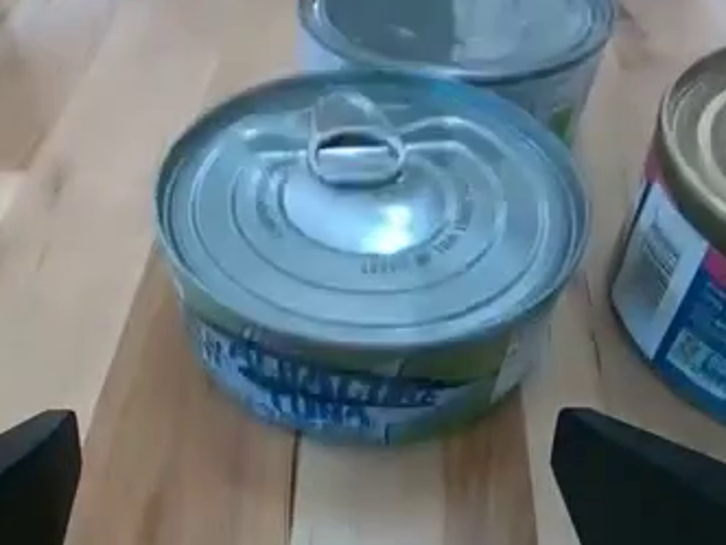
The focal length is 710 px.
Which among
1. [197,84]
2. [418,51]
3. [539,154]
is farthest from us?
[197,84]

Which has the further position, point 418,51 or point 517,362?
point 418,51

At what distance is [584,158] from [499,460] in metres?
0.10

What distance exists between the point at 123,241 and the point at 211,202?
53mm

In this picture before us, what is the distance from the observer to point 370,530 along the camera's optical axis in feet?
0.42

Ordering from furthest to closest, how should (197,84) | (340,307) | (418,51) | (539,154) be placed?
(197,84), (418,51), (539,154), (340,307)

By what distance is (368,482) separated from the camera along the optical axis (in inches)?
5.29

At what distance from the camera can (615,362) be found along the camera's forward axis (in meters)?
0.16

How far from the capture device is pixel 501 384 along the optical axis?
5.40 inches

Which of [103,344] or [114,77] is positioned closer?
[103,344]

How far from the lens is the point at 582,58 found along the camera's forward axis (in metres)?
0.19

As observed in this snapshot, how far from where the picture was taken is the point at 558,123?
19.7 centimetres

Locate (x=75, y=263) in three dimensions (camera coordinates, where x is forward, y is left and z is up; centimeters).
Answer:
(17.0, 7.2, 0.2)

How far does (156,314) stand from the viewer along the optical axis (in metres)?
0.16

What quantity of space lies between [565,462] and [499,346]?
0.02 meters

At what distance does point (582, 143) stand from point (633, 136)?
0.01 meters

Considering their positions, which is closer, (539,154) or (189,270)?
(189,270)

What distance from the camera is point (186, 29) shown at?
0.26m

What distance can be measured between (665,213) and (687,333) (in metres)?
0.02

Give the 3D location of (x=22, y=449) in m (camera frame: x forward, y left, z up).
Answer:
(0.081, 0.042, -0.022)

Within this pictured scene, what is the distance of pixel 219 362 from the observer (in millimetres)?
134

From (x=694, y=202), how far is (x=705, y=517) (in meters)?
0.07

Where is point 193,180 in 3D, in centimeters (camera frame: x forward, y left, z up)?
(13.8, 3.4, 1.8)
